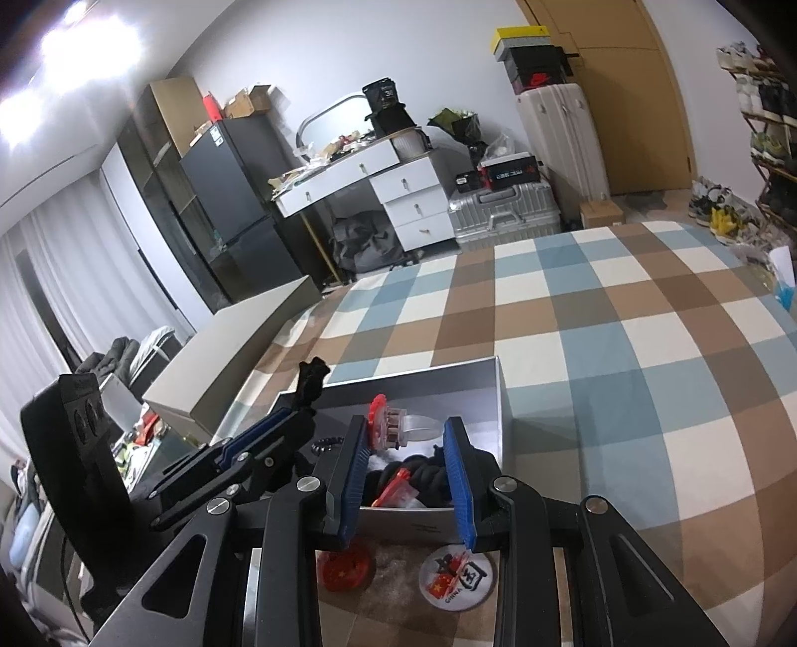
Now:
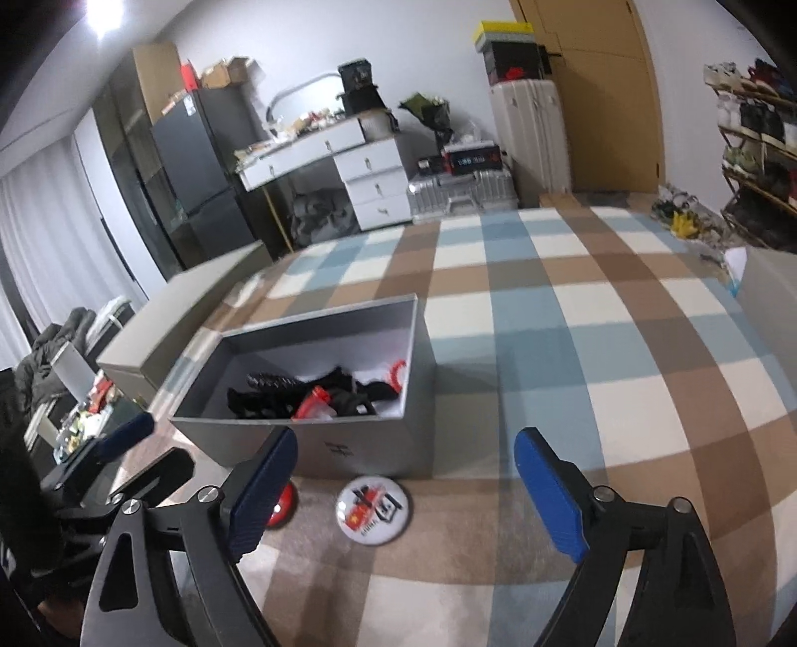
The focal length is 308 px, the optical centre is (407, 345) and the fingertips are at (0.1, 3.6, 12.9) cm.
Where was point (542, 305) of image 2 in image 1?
[613, 345]
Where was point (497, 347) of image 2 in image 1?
[573, 396]
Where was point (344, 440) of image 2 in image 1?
[432, 523]
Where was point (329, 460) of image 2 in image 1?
[411, 534]
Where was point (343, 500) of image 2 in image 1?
[426, 569]
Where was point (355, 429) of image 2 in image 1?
[444, 515]
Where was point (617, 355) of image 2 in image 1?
[689, 397]
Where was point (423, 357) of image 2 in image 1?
[507, 420]
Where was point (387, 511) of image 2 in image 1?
[471, 579]
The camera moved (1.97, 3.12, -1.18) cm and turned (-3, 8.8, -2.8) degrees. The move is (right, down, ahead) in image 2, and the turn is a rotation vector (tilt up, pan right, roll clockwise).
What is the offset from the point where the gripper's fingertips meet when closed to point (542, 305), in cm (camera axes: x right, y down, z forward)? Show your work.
In image 1: (613, 345)
Lens distortion: too large to triangulate
Estimated depth ≈ 25.7 cm
Right of the camera ≈ 12.2 cm
Down from the camera ≈ -3.6 cm
From the fingertips = (right, down, depth) - fingertips = (12.2, -3.6, 25.7) - (0.1, 3.6, 12.9) = (12.1, -7.2, 12.8) cm
Would the fingertips close on that exact spot? no
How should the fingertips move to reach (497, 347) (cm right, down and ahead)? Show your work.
In image 1: (573, 396)
Lens distortion: too large to triangulate
Estimated depth ≈ 23.5 cm
Right of the camera ≈ 7.1 cm
Down from the camera ≈ 0.1 cm
From the fingertips = (right, down, depth) - fingertips = (7.1, 0.1, 23.5) - (0.1, 3.6, 12.9) = (7.0, -3.5, 10.6) cm
Would the fingertips close on that exact spot? no
